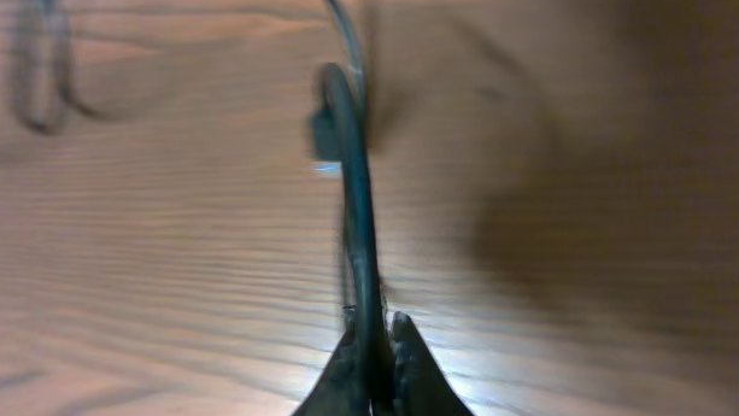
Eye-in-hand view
### Ranking the spot at pixel (211,62) and the spot at pixel (453,136) by distance from the camera, which comes out farther? Reply in plain English.
The spot at pixel (211,62) is the farther one.

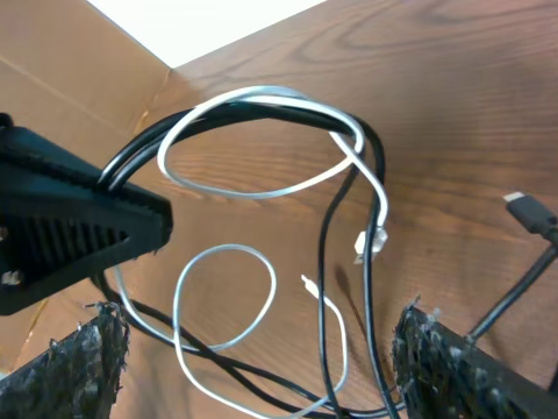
### Ranking the spot at pixel (467,164) and the spot at pixel (541,200) by distance from the camera, which comes out farther? Reply in plain English.
The spot at pixel (467,164) is the farther one.

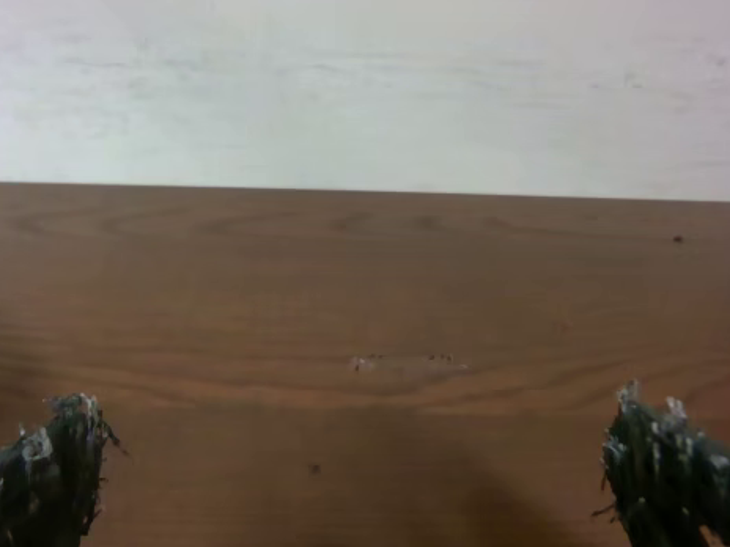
### Ranking the spot at pixel (19,231) and the spot at pixel (170,461) by distance from the camera, which comes out farther? Reply in plain English.
The spot at pixel (19,231) is the farther one.

